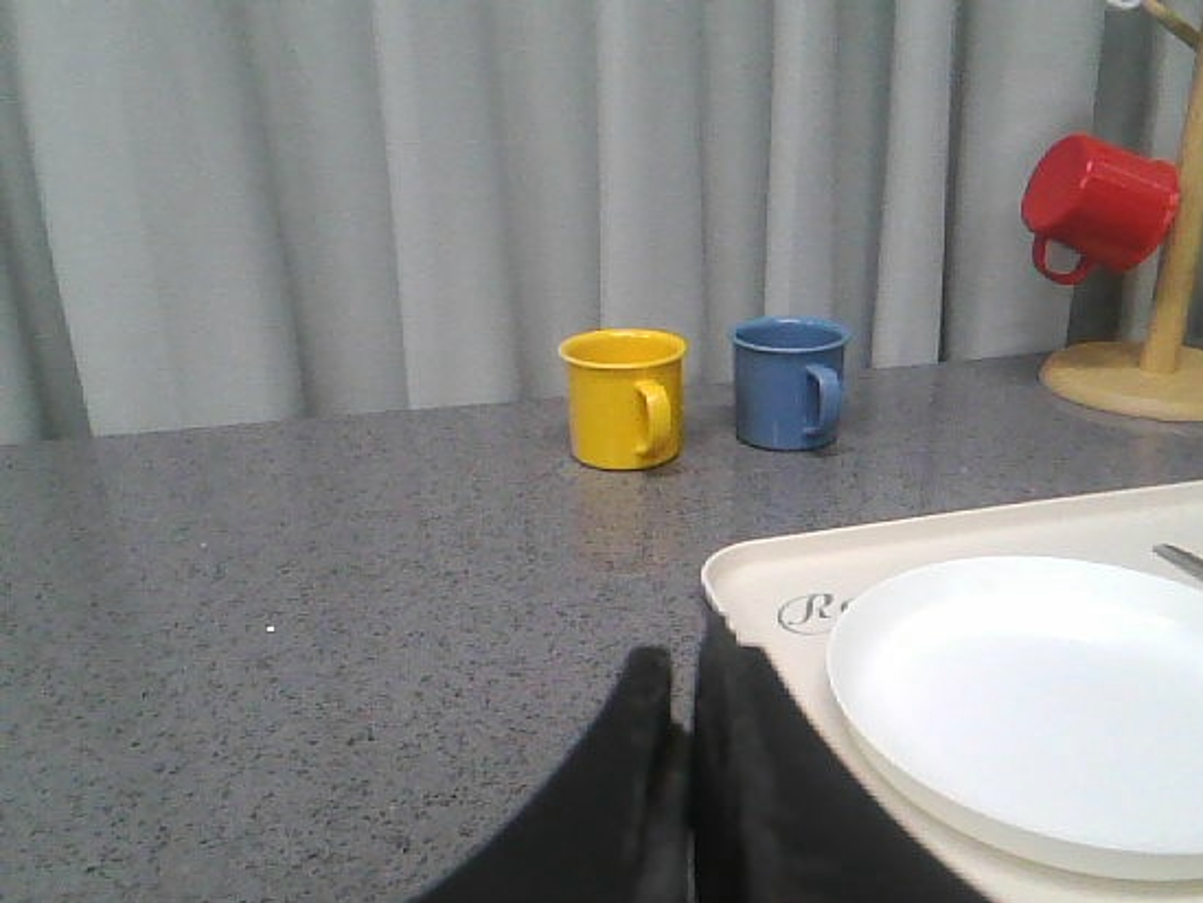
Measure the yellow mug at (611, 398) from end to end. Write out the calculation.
True span: about 6.8 cm
Endpoints: (568, 398), (680, 398)
Span in the image = 680 - 568 = 112 px
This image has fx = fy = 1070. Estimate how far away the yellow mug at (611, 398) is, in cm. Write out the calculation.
Distance from the camera = focal length * true span / span in the image = 1070 * 6.8 / 112 = 65.0 cm
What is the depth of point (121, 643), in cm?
46.7
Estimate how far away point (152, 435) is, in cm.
71.0
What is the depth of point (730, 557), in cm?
51.4
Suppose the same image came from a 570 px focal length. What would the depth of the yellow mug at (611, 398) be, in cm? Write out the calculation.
Distance from the camera = focal length * true span / span in the image = 570 * 6.8 / 112 = 34.6 cm
